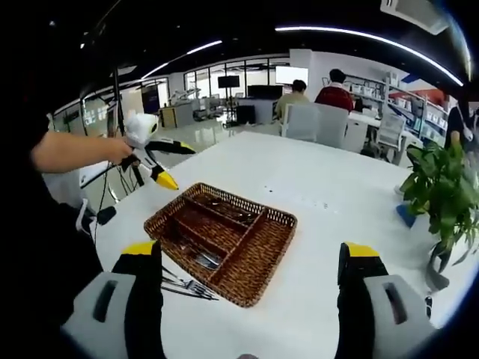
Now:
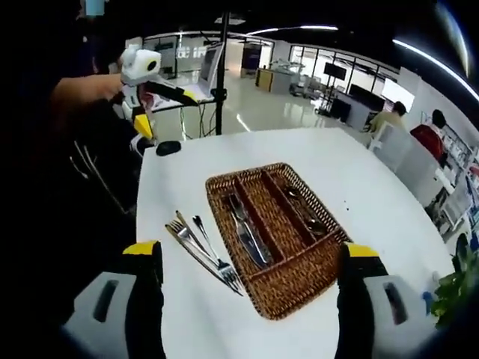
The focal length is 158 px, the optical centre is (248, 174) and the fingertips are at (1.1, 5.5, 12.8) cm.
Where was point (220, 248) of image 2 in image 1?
[179, 272]
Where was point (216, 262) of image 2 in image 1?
[182, 284]
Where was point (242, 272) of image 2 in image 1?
[204, 281]
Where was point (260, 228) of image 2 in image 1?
[201, 242]
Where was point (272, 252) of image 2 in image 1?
[220, 254]
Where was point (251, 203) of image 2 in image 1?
[185, 227]
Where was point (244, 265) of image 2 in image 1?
[204, 275]
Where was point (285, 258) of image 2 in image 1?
[229, 252]
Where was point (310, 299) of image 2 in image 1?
[271, 271]
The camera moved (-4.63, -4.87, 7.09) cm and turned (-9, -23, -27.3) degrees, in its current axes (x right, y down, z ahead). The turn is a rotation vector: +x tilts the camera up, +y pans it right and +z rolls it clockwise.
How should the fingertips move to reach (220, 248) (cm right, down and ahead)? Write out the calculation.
Match in image 1: (179, 272)
Lens distortion: too large to triangulate
Depth by eye: about 31.1 cm
Right of the camera: about -6.1 cm
Down from the camera: about 16.0 cm
Offset = (right, down, depth) - fingertips = (-6.1, 16.0, 31.1) - (1.1, 5.5, 12.8) = (-7.2, 10.5, 18.3) cm
If I closed now, would that point be between the fingertips? no
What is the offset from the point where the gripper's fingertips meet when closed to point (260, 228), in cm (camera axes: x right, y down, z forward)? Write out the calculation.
Match in image 1: (201, 242)
Lens distortion: small
Without the rotation = (201, 242) rotated by (9, 23, 27.3) degrees = (247, 200)
Parallax in y = 200 - 228 = -28 px
Pixels from centre = 200 - 174 = 26 px
Depth = (focal length * move down - pixels from centre * move ahead) / parallax = (158 * (-4.87) - 26 * 7.09) / (-28) = (-769.46 - 184.34) / (-28) = -953.8 / (-28) = 34.1 cm
Right of the camera: about 2.8 cm
Down from the camera: about 12.1 cm
Offset = (right, down, depth) - fingertips = (2.8, 12.1, 34.1) - (1.1, 5.5, 12.8) = (1.7, 6.6, 21.3) cm
If I closed now, would that point be between the fingertips? no
